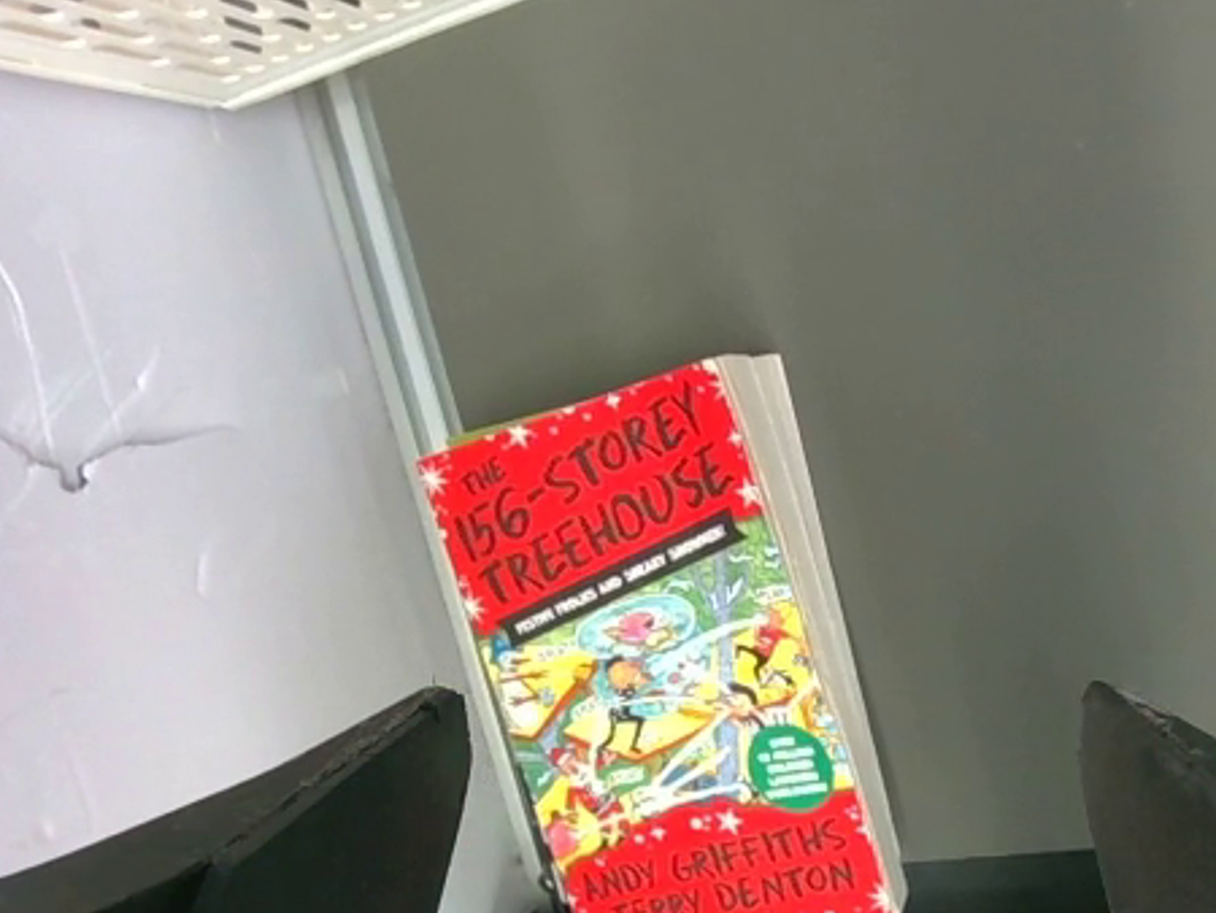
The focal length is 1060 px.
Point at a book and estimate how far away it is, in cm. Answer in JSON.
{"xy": [630, 533], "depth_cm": 35.9}
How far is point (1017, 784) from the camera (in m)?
0.386
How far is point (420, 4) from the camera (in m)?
0.366
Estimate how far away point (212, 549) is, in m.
0.398
